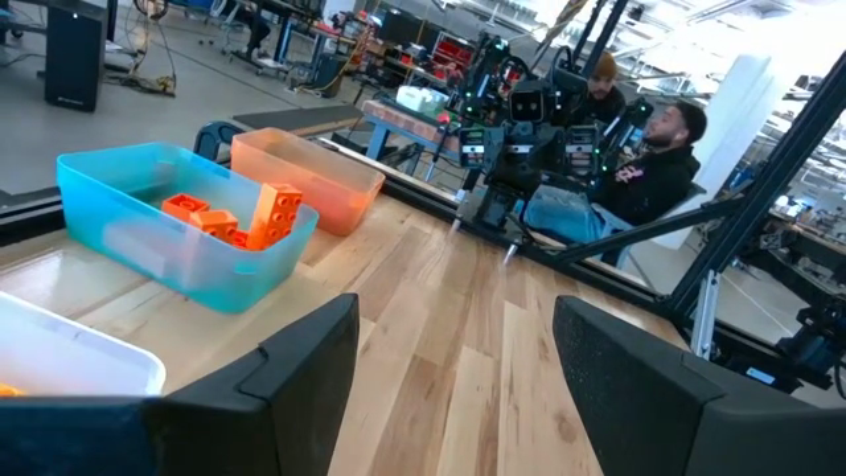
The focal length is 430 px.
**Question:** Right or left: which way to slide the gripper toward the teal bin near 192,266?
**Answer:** Looks like left.

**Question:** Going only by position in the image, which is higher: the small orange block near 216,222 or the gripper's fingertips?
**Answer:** In the image, the small orange block near 216,222 appears higher than the gripper's fingertips.

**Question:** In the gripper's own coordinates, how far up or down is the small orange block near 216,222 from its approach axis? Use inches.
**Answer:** It's 1.8 in down.

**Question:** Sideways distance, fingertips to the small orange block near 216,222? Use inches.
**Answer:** It's 7.0 in to the left.

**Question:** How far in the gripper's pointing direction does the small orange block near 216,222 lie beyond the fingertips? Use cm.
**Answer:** 23.0 cm along the approach axis.

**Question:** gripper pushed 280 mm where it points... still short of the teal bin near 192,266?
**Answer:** no

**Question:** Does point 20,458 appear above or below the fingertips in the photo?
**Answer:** Point 20,458 appears below the fingertips in the photo.

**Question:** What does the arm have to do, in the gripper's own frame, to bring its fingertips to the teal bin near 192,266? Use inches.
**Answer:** You'd move 7.6 in to the left, 3.0 in down and 8.3 in forward.

